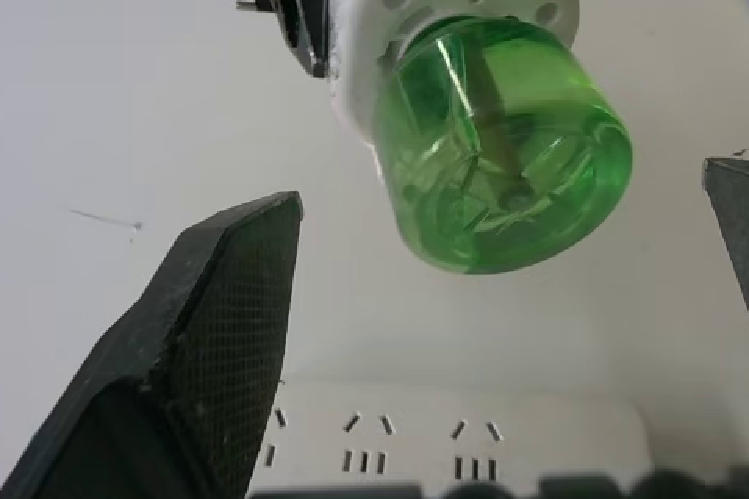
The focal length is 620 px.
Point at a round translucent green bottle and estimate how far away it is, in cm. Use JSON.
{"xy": [474, 104], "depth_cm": 10.6}
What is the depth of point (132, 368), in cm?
6.0
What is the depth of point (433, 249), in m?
0.12
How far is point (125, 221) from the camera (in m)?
0.27
